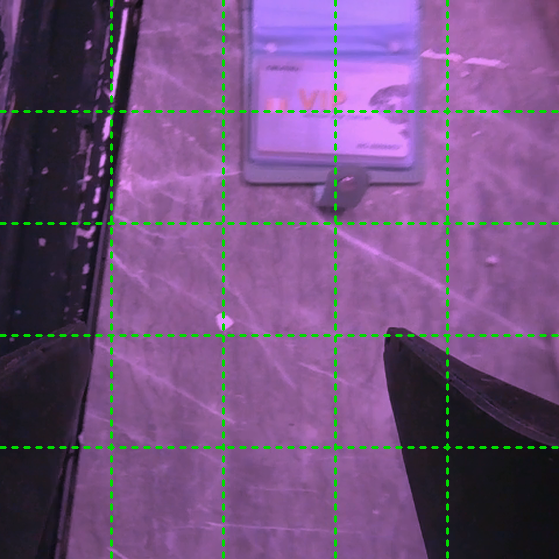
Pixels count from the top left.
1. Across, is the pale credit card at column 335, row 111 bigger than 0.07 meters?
No.
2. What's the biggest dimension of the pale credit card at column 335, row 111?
0.089 meters.
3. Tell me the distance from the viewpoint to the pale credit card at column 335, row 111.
0.286 meters.
